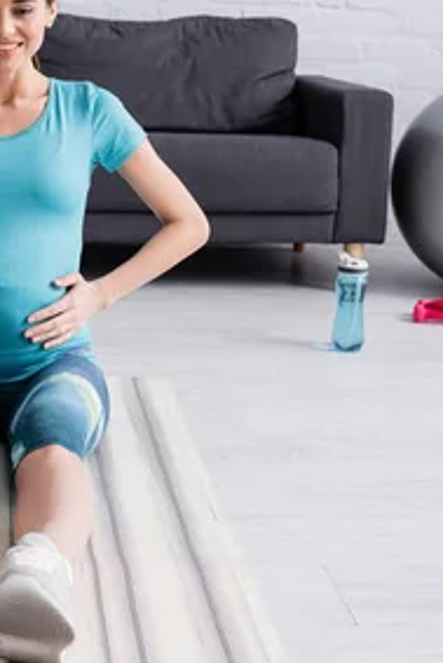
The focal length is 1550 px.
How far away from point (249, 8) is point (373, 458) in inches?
98.8

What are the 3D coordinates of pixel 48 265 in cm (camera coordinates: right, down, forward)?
(-27, -10, 237)

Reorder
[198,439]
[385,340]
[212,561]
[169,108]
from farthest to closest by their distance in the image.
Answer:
1. [169,108]
2. [385,340]
3. [198,439]
4. [212,561]

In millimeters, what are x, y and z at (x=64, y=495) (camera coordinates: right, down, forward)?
(-203, 211, 2009)

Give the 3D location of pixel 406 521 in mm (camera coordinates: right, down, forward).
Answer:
(287, 295, 2456)

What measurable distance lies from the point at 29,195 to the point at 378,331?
159 cm

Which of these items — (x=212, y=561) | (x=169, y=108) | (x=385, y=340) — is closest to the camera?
(x=212, y=561)

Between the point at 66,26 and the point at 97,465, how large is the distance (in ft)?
7.51

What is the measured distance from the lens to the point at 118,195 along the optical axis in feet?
13.3

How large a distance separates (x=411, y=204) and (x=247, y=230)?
1.45 feet

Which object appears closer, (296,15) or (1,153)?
(1,153)

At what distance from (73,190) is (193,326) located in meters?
1.37

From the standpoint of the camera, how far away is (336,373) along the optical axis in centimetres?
333

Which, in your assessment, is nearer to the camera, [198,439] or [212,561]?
[212,561]

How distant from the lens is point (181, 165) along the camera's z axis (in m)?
4.08

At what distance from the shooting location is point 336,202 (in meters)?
4.23

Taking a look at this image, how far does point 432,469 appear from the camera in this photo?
2732mm

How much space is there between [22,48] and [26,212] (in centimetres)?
25

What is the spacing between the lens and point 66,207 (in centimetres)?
237

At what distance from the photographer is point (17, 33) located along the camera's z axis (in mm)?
2273

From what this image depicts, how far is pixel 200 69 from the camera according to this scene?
179 inches

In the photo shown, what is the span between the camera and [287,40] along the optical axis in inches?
184
